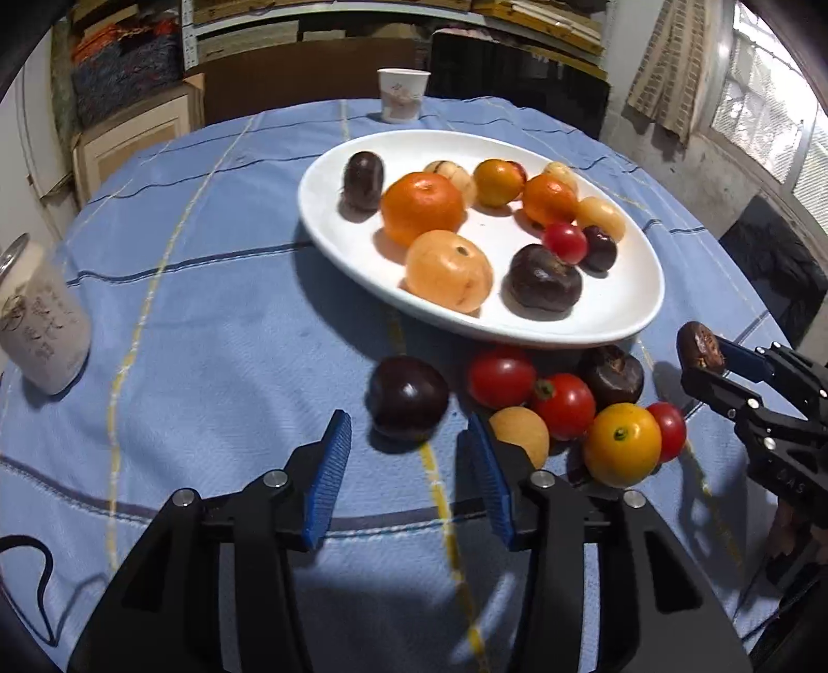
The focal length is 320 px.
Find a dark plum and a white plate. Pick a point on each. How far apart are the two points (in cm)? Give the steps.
Dark plum: at (408, 396), depth ≈ 11.1 cm
White plate: at (621, 332), depth ≈ 12.1 cm
Gap across the image ≈ 9.9 cm
Depth gap = 12.1 - 11.1 = 1.0 cm
Total distance = √(gap across the image² + depth gap²) = √(9.9² + 1.0²) = 10.0 cm
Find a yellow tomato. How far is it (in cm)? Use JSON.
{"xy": [624, 445], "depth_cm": 9.7}
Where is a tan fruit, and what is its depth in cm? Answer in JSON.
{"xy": [520, 434], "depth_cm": 10.1}
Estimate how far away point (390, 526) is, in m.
0.104
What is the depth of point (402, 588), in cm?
9.0
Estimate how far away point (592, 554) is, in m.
0.097
